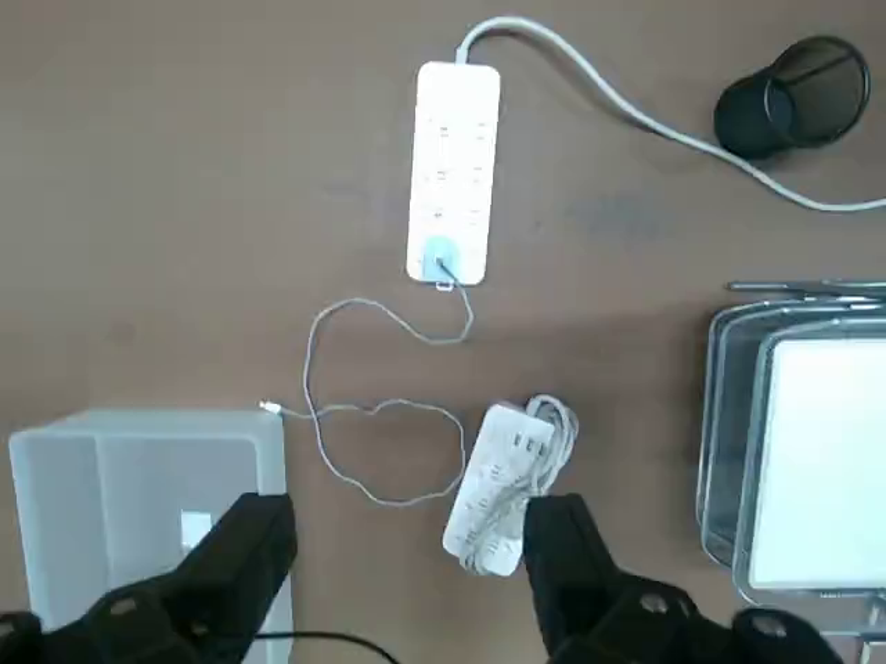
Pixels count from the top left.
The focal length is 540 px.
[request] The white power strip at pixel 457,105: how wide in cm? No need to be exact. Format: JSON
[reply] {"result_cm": 8}
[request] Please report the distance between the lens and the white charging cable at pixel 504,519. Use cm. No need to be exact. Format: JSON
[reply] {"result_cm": 57}
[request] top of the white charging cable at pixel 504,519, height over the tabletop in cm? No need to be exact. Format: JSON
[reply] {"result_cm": 6}
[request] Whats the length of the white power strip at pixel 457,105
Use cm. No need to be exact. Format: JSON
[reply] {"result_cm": 21}
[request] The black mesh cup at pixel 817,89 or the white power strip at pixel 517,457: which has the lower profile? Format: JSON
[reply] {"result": "white power strip"}
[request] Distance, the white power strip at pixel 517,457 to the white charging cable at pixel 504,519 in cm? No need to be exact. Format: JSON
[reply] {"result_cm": 7}
